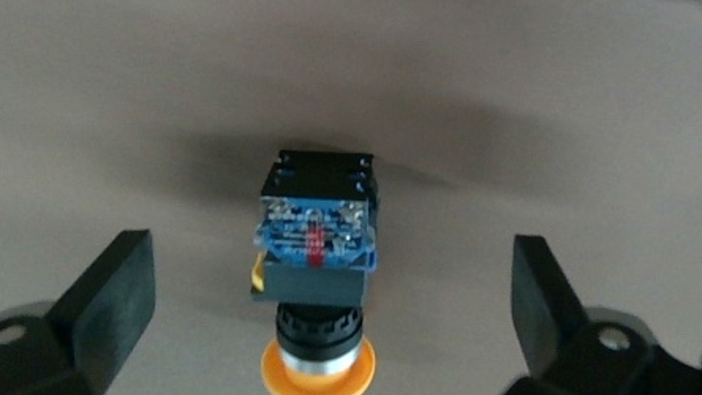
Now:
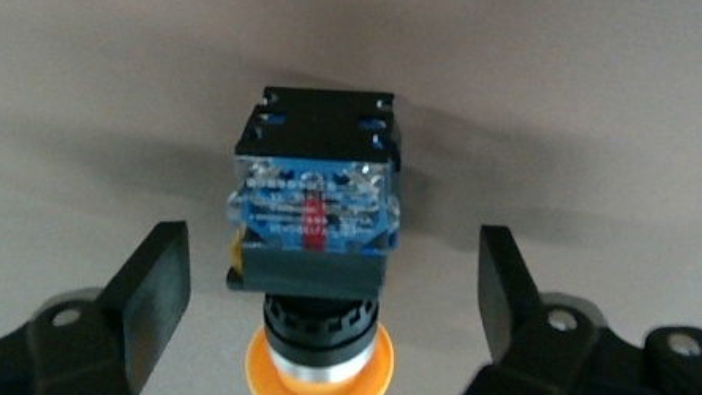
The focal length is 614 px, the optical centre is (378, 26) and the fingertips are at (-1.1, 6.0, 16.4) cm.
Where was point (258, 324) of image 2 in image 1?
[272, 328]
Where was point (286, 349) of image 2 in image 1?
[293, 348]
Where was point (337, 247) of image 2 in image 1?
[331, 264]
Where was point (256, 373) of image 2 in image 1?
[269, 369]
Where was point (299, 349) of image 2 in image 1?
[303, 347]
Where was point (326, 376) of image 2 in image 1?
[324, 369]
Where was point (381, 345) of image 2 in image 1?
[365, 350]
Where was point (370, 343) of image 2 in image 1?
[357, 343]
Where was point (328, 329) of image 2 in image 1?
[324, 331]
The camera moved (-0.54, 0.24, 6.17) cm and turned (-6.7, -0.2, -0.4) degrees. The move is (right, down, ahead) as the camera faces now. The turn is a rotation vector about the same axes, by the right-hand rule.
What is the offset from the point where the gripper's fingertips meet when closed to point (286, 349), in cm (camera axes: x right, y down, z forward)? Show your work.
Match in image 1: (293, 348)
Lens distortion: small
With the camera's turn undone = (293, 348) rotated by (6.7, 0.2, 0.4) degrees = (298, 261)
Parallax in y = 261 − 349 = -88 px
Pixels from centre = 261 − 26 = 235 px
Depth = (focal length × move down − pixels from centre × move ahead) / parallax = (614 × 0.24 − 235 × 6.17) / (-88) = (147.36 − 1449.95) / (-88) = -1302.59 / (-88) = 14.8 cm
Right of the camera = (x − centre x) × depth / focal length = (286 − 378) × 14.8 / 614 = -2.2 cm
Down from the camera = (y − centre y) × depth / focal length = (349 − 26) × 14.8 / 614 = 7.8 cm
From the fingertips = (right, down, depth) − fingertips = (-2.2, 7.8, 14.8) − (-1.1, 6.0, 16.4) = (-1.1, 1.8, -1.6) cm
If I closed now, would that point be between the fingertips? maybe
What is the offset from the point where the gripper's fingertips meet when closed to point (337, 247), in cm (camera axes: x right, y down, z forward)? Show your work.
Match in image 1: (331, 264)
Lens distortion: small
With the camera's turn undone = (331, 264) rotated by (6.7, 0.2, 0.4) degrees = (333, 184)
Parallax in y = 184 − 247 = -63 px
Pixels from centre = 184 − 26 = 158 px
Depth = (focal length × move down − pixels from centre × move ahead) / parallax = (614 × 0.24 − 158 × 6.17) / (-63) = (147.36 − 974.86) / (-63) = -827.5 / (-63) = 13.1 cm
Right of the camera = (x − centre x) × depth / focal length = (337 − 378) × 13.1 / 614 = -0.9 cm
Down from the camera = (y − centre y) × depth / focal length = (247 − 26) × 13.1 / 614 = 4.7 cm
From the fingertips = (right, down, depth) − fingertips = (-0.9, 4.7, 13.1) − (-1.1, 6.0, 16.4) = (0.2, -1.3, -3.3) cm
If I closed now, would that point be between the fingertips? maybe
